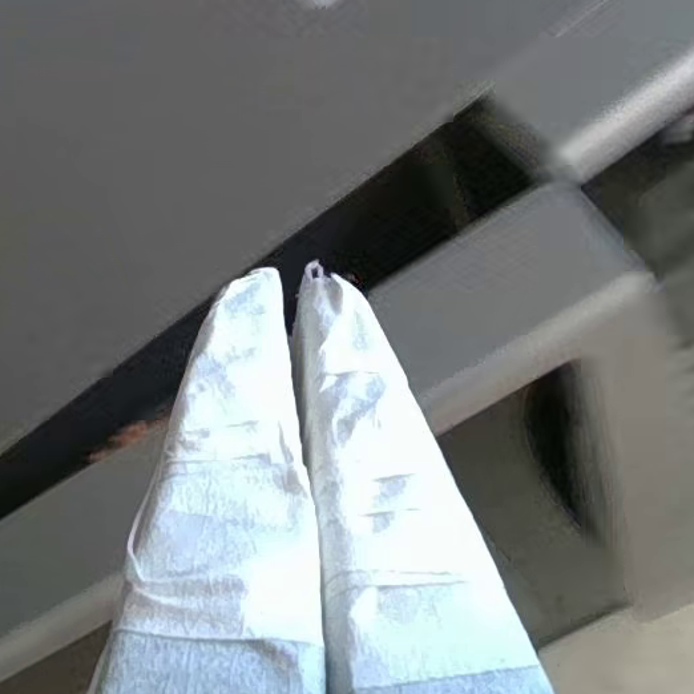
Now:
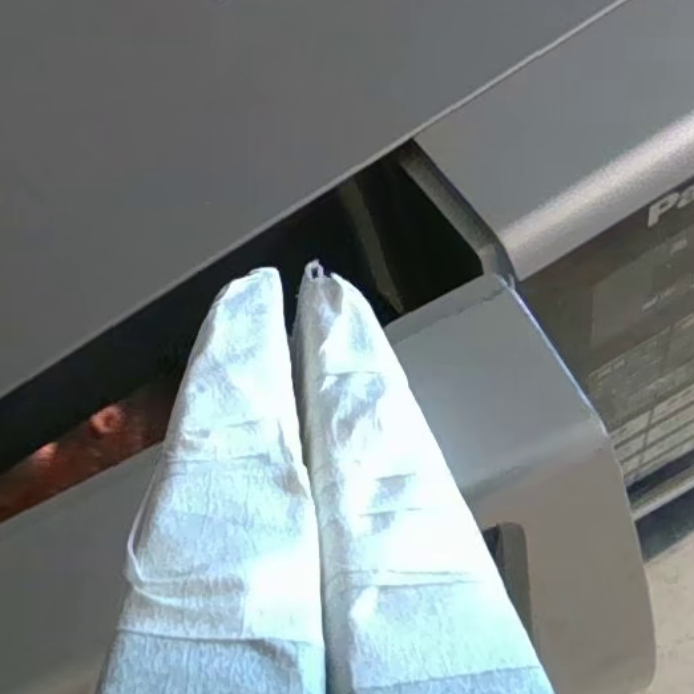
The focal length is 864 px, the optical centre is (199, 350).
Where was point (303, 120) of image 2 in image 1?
[402, 87]
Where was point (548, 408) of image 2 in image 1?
[603, 262]
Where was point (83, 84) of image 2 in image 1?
[226, 84]
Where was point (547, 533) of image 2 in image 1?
[614, 365]
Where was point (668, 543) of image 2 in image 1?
out of view
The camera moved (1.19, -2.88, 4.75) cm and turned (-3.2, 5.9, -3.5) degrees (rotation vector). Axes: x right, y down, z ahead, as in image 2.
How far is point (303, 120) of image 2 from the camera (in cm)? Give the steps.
Match in image 1: (402, 87)
Lens distortion: small
Corrected for the turn = (402, 87) rotated by (3.2, -5.9, 3.5) degrees = (330, 49)
Parallax in y = 49 - 120 = -71 px
Pixels from centre = 49 - 350 = -301 px
Depth = (focal length * move down - pixels from centre * move ahead) / parallax = (864 * (-2.88) - (-301) * 4.75) / (-71) = (-2488.32 - (-1429.75)) / (-71) = -1058.57 / (-71) = 14.9 cm
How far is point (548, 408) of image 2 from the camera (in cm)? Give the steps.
Match in image 1: (603, 262)
Lens distortion: small
Corrected for the turn = (603, 262) rotated by (3.2, -5.9, 3.5) degrees = (507, 239)
Parallax in y = 239 - 408 = -169 px
Pixels from centre = 239 - 350 = -111 px
Depth = (focal length * move down - pixels from centre * move ahead) / parallax = (864 * (-2.88) - (-111) * 4.75) / (-169) = (-2488.32 - (-527.25)) / (-169) = -1961.07 / (-169) = 11.6 cm
